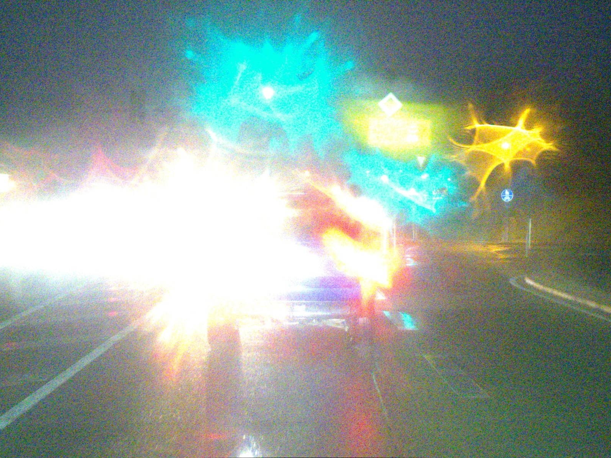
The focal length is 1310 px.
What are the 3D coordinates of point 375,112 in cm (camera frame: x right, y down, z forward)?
(233, -388, 4382)

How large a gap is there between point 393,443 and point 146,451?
1.70 metres

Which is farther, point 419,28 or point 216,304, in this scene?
point 419,28

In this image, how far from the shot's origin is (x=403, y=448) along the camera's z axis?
8.59m

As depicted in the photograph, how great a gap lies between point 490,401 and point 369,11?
34062 millimetres

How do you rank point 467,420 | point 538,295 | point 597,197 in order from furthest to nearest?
point 597,197 → point 538,295 → point 467,420

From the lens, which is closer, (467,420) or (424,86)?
(467,420)

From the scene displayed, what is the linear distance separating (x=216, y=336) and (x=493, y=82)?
3169 centimetres

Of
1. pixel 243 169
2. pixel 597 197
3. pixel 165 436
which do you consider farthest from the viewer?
pixel 597 197

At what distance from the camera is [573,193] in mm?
62565

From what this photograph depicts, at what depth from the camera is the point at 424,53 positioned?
43486mm

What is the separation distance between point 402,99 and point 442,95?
1.33m

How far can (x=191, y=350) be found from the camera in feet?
43.1

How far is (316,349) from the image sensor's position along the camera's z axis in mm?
12930

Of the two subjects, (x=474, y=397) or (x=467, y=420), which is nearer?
(x=467, y=420)

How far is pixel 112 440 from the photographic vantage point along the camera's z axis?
346 inches

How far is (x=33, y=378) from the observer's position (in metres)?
11.5

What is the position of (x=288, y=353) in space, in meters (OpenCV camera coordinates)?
(-0.17, 1.23, 13.01)

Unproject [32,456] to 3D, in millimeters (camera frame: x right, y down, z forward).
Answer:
(-1654, 1371, 7939)

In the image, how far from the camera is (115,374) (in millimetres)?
11886

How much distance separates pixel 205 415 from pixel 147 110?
4601 cm

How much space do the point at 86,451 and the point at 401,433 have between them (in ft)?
7.20

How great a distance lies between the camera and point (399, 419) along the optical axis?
9.48 metres
